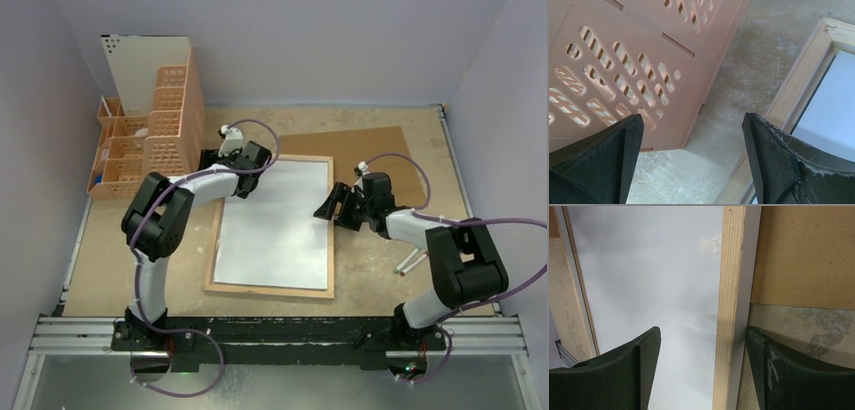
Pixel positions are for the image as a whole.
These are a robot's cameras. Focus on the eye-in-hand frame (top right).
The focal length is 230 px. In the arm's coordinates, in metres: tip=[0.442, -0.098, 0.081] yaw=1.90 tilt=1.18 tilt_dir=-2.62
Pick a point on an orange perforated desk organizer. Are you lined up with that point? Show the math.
Orange perforated desk organizer: pixel (612, 32)
Going straight down, the gripper lands at: (725, 127)
Offset right in the image ≈ -0.016 m
Offset up in the image ≈ 0.038 m
Image right, in the arm's axes = (cos(yaw), sin(yaw)) = (cos(1.90), sin(1.90)) = (-0.323, 0.946)
Image up, in the arm's axes = (-sin(yaw), cos(yaw)) = (-0.946, -0.323)
Move = offset right · image right + offset up · image up = -0.016 · (-0.323, 0.946) + 0.038 · (-0.946, -0.323) = (-0.031, -0.027) m
New position = tip + move = (0.442, -0.098) + (-0.031, -0.027) = (0.411, -0.125) m
Length of the move = √((-0.031)² + (-0.027)²) = 0.041 m
Lined up (within 0.02 m)? 0.041 ≥ 0.02, so no
